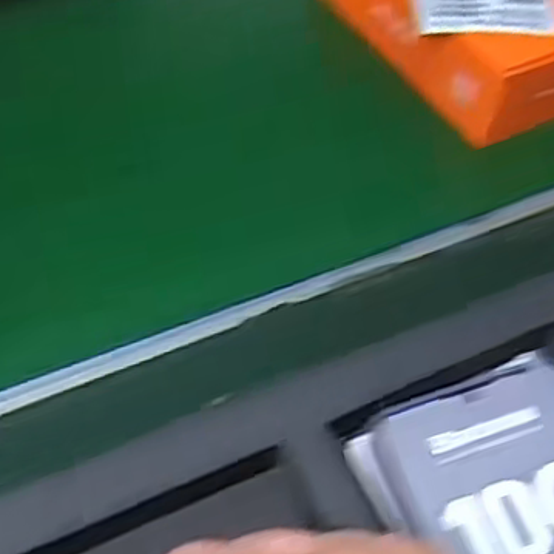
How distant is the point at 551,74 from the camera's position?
1.858 feet

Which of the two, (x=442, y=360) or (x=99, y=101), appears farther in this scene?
(x=99, y=101)

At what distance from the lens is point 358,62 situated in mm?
738

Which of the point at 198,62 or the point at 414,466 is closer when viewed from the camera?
the point at 414,466

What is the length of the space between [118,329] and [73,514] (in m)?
0.49

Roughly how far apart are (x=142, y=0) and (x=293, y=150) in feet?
0.60

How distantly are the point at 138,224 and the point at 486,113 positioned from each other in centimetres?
35.6

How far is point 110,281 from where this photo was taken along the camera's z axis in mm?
805

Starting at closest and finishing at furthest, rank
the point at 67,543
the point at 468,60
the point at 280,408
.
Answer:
the point at 67,543, the point at 280,408, the point at 468,60

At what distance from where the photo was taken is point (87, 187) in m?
0.81

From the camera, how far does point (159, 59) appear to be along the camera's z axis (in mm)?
804

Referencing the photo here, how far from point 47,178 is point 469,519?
1.897 feet

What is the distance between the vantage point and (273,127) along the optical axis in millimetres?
774

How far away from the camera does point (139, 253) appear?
2.635ft

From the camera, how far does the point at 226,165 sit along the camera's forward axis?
0.79 metres

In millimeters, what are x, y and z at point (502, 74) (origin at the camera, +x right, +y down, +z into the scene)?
(124, -112, 527)

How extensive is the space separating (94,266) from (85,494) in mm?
505

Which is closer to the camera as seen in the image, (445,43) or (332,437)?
(332,437)

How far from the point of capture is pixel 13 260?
809 mm

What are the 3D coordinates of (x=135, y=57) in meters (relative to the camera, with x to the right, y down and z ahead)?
(-0.118, -0.183, 0.806)

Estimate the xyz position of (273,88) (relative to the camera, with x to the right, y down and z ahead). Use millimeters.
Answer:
(-3, -151, 772)

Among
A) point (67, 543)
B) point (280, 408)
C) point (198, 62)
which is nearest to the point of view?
point (67, 543)

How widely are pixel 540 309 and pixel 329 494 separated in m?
0.12
